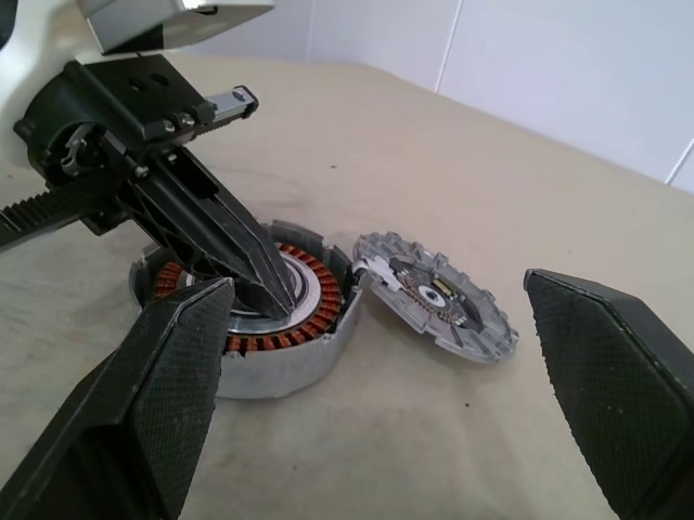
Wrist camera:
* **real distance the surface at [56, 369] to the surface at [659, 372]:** 7.4in
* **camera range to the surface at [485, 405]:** 7.2in
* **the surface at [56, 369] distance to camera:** 6.5in
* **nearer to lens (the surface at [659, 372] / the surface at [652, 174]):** The surface at [659, 372]
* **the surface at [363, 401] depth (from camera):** 6.8in
